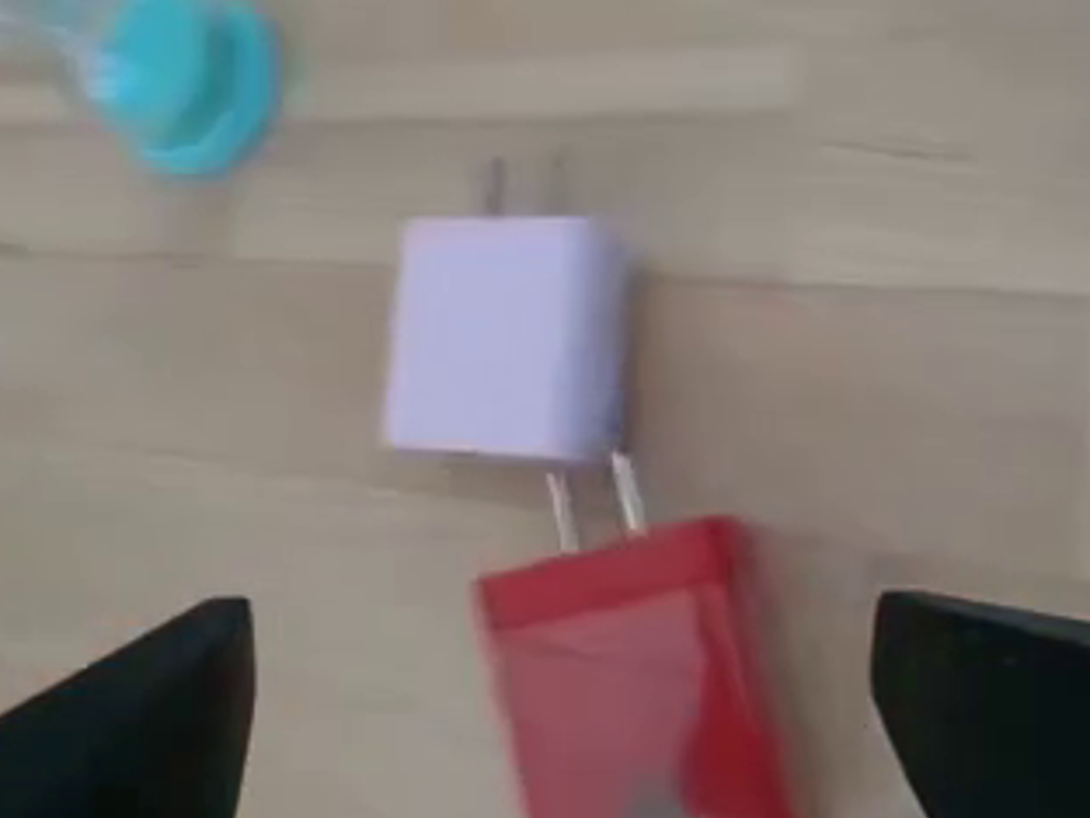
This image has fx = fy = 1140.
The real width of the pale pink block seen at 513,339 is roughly 4.3 cm.
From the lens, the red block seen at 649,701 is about 18.0 cm away.
